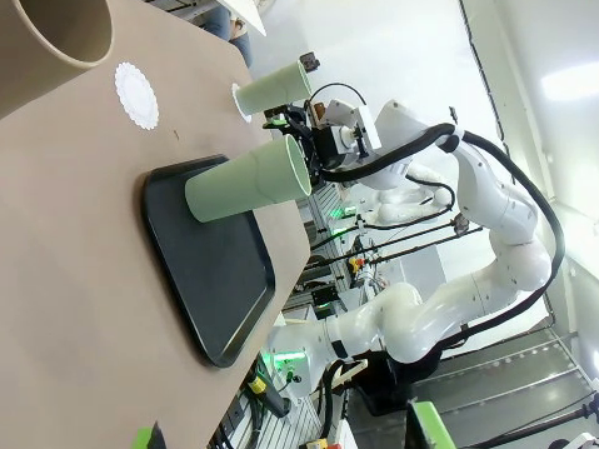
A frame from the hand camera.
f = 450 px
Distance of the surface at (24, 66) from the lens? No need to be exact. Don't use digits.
seventeen centimetres
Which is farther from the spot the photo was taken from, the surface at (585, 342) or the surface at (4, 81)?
the surface at (585, 342)
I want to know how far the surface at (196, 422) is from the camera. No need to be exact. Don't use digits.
forty-five centimetres
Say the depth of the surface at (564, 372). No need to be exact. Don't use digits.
three hundred thirty-two centimetres
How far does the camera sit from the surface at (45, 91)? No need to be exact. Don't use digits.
twenty centimetres
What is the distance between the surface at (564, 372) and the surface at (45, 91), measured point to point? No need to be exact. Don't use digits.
four hundred seventeen centimetres
